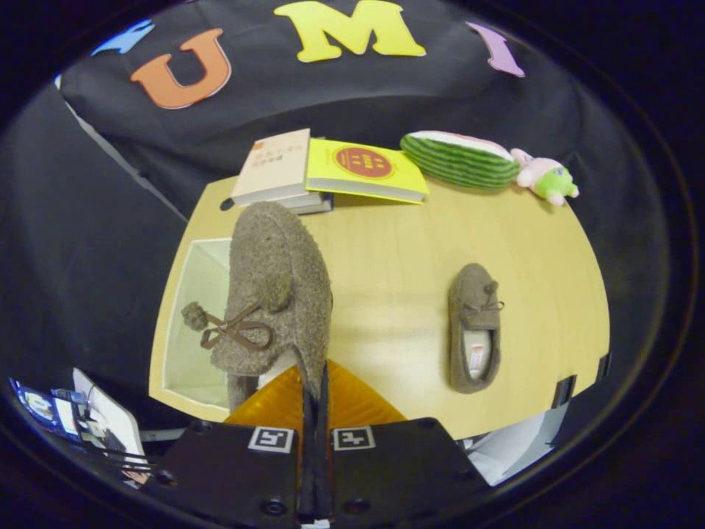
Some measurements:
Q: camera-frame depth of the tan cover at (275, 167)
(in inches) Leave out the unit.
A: 18.1
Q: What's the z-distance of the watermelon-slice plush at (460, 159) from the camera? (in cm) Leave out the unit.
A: 43.5
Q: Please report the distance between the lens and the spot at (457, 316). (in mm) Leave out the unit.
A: 320
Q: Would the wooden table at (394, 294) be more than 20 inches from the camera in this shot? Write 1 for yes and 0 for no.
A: 0
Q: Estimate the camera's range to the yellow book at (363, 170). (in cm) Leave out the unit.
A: 46.9
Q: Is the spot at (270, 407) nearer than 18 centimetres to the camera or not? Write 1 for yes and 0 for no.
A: 1
